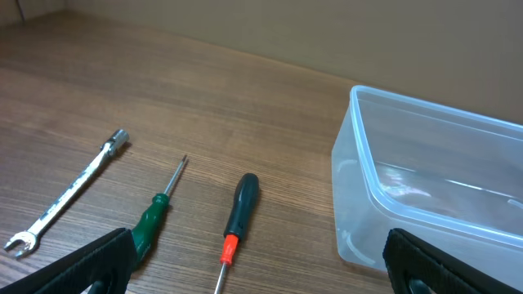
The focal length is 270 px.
- Which side of the green-handled screwdriver @ x=145, y=229, left or right as the camera sees it, would you poke so that it slides farther from the black-handled screwdriver @ x=248, y=188?
- Right
- Moving the center of a region of interest from the black-handled screwdriver @ x=248, y=188 over to the green-handled screwdriver @ x=145, y=229, is the horizontal move to the left or right?
- Left
